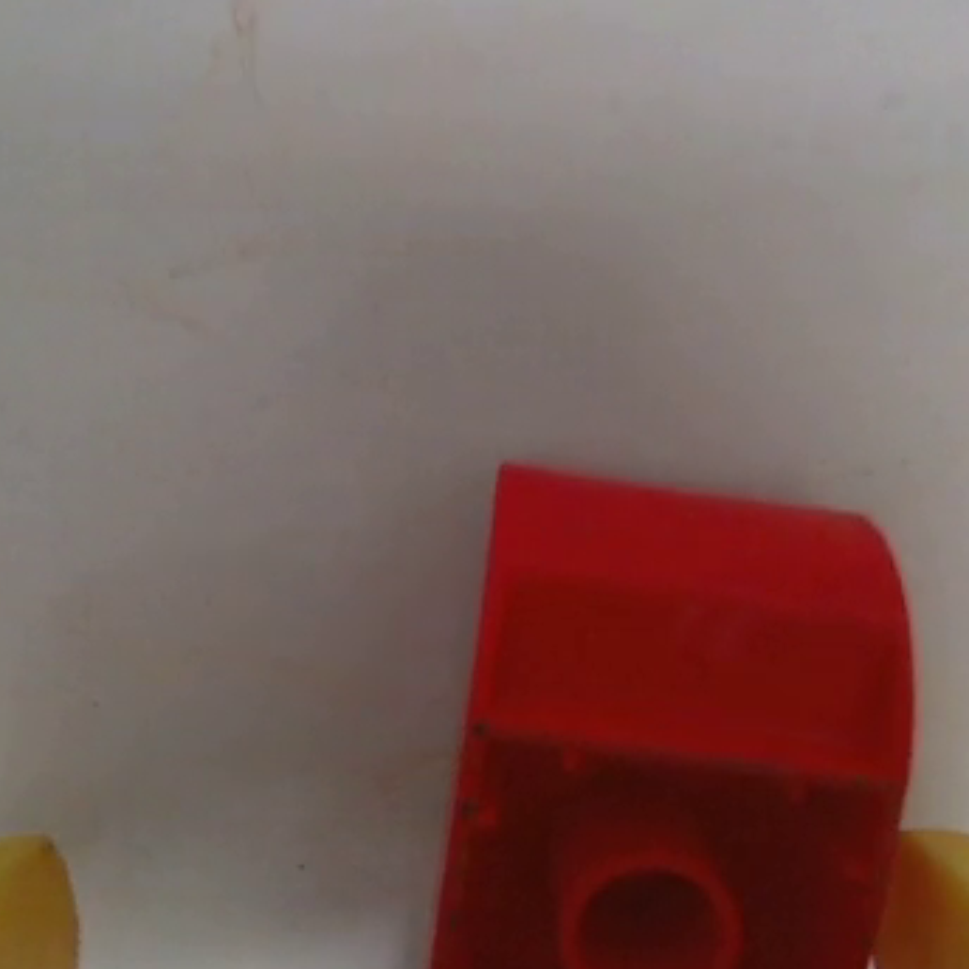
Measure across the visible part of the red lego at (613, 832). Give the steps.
Actual size ≈ 3.2 cm
Endpoints: (454, 810), (886, 872)
Size in the image = √((886 - 454)² + (872 - 810)²) = 436 px
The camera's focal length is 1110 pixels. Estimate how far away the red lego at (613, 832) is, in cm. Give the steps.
Depth = focal length · actual size / size in the image = 1110 · 3.2 / 436 = 8.1 cm
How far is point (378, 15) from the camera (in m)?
0.10
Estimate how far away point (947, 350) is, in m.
0.10
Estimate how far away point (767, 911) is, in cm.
8.3
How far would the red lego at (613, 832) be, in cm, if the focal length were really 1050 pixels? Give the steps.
Depth = focal length · actual size / size in the image = 1050 · 3.2 / 436 = 7.7 cm
